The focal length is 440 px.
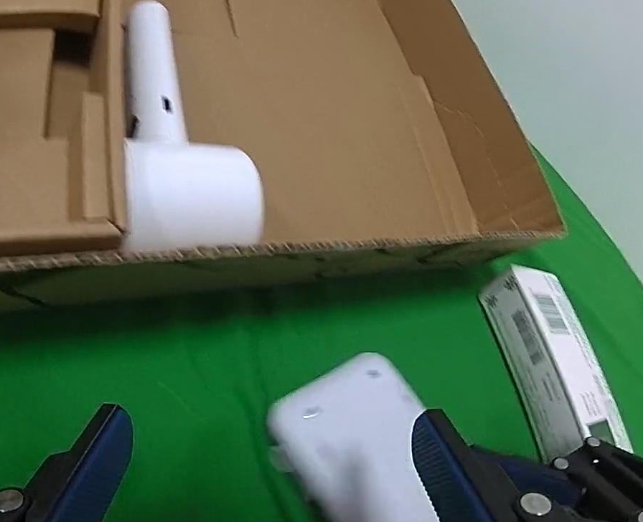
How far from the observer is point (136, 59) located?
18.2 cm

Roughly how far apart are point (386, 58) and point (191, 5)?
6.53 inches

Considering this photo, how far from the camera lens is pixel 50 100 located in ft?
0.546

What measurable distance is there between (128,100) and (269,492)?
181mm

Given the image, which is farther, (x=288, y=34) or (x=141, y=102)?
(x=288, y=34)

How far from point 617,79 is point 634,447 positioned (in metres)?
0.567

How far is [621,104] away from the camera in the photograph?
0.558 meters

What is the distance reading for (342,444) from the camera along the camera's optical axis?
0.153 meters

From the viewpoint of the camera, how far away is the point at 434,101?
13.60 inches

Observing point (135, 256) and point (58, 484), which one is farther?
point (135, 256)

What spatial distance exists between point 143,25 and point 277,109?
0.095 meters

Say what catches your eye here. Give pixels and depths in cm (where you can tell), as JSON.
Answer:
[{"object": "cloth", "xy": [53, 383], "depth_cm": 13.8}, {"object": "carton", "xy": [548, 355], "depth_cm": 23.5}, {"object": "box", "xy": [196, 267]}]

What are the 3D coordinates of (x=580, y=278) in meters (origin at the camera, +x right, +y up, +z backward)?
(0.280, -0.014, -0.415)

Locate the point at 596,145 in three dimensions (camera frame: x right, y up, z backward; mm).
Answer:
(459, 195, -610)

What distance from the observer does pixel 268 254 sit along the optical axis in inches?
5.76

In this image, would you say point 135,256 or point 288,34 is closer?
point 135,256

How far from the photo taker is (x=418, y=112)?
0.333 metres

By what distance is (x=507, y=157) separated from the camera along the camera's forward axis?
0.298 meters
